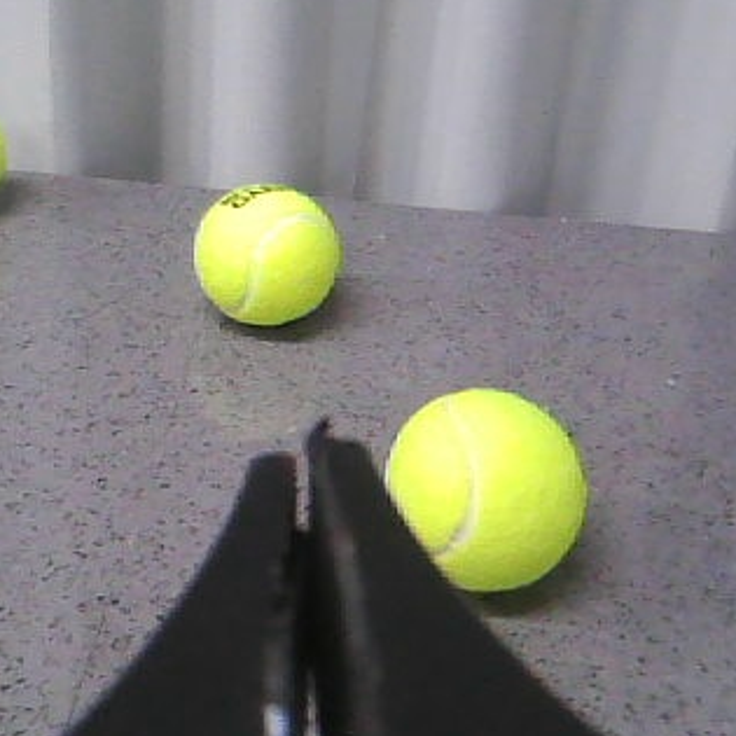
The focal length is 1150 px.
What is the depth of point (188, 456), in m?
0.46
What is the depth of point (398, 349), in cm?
54.0
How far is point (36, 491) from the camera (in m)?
0.43
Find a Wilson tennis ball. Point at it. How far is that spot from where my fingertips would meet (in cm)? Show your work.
Where the fingertips would meet: pixel (318, 534), depth ≈ 11.7 cm
Wilson tennis ball: pixel (487, 480), depth ≈ 36.9 cm
Forward = object depth - fingertip depth = 36.9 - 11.7 = 25.2 cm
Right of the fingertips ≈ 6.0 cm
Down from the fingertips ≈ 5.2 cm
Distance = sqrt(forward^2 + right^2 + down^2) = sqrt(25.2^2 + 6.0^2 + 5.2^2) = 26.4 cm
